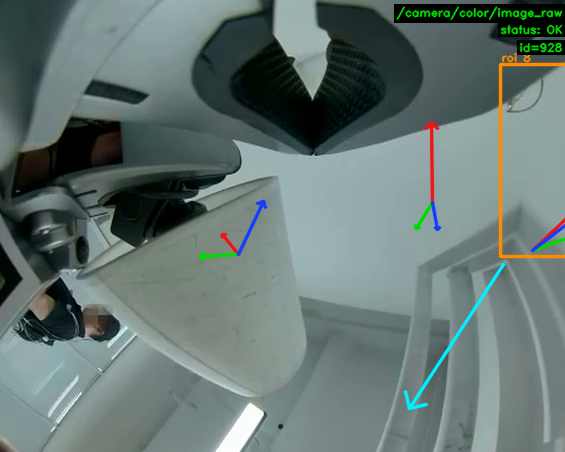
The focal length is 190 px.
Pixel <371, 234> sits 1.13 metres from the camera.
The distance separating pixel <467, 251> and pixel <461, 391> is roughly 0.78 metres.
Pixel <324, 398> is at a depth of 1.62 metres.
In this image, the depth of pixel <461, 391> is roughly 0.34 metres.
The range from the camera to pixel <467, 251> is 0.79 metres.
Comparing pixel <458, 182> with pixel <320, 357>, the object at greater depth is pixel <320, 357>.
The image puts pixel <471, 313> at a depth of 0.58 metres.
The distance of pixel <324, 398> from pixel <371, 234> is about 2.02 metres.
